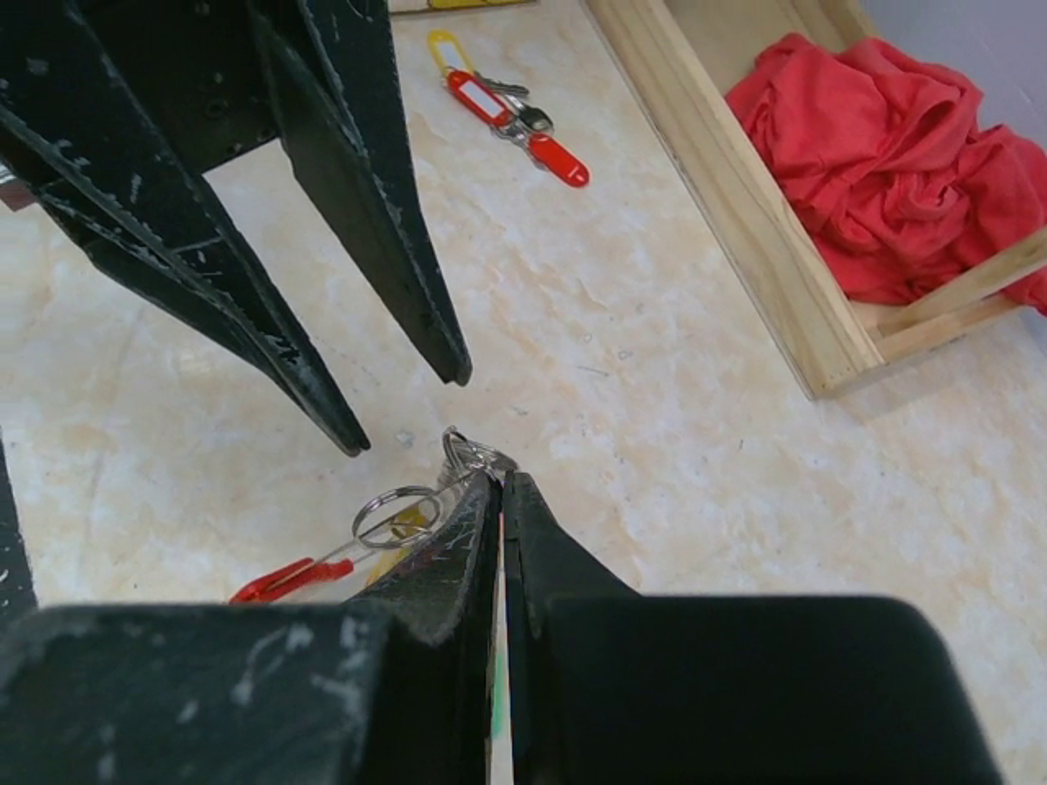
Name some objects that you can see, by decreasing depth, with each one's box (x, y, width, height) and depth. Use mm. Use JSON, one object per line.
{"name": "silver key", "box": [474, 72, 56, 26], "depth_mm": 442}
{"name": "silver key", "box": [504, 95, 51, 39], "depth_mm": 438}
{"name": "wooden box", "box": [587, 0, 460, 397], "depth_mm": 438}
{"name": "yellow key tag", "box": [427, 29, 47, 46], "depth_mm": 437}
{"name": "red key tag", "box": [527, 132, 64, 56], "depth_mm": 429}
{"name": "red cloth", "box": [726, 34, 321, 270], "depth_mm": 423}
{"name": "red key tag", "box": [447, 70, 67, 58], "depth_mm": 423}

